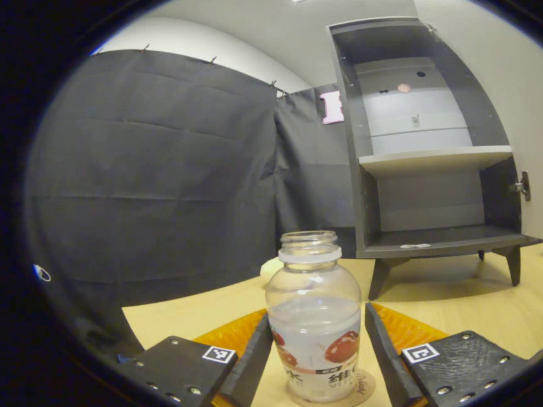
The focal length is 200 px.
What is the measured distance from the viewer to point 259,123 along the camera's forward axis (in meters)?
1.227

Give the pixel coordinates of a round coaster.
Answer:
(355, 398)

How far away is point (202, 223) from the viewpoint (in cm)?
93.5

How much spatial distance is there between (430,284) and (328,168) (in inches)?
32.44

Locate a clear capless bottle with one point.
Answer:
(314,314)

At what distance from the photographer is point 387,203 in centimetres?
56.3

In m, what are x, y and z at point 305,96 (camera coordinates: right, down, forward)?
(0.206, -0.906, 1.274)

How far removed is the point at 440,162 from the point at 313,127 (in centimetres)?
97.4

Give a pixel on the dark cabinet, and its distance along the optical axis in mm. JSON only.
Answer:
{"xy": [434, 158], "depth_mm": 285}

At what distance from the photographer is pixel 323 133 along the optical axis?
1120mm

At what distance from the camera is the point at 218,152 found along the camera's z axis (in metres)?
1.030

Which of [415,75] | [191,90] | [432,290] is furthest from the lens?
[191,90]

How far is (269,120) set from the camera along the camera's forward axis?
1293 millimetres

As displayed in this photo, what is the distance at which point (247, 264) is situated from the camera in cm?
101.3

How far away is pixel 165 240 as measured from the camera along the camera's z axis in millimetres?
816

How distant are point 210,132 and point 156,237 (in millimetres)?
669

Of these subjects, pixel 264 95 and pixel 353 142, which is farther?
pixel 264 95

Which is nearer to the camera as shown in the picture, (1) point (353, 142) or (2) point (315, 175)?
(1) point (353, 142)

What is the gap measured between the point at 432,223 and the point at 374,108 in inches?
20.10

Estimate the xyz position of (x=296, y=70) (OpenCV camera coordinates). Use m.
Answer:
(0.220, -2.118, 2.220)
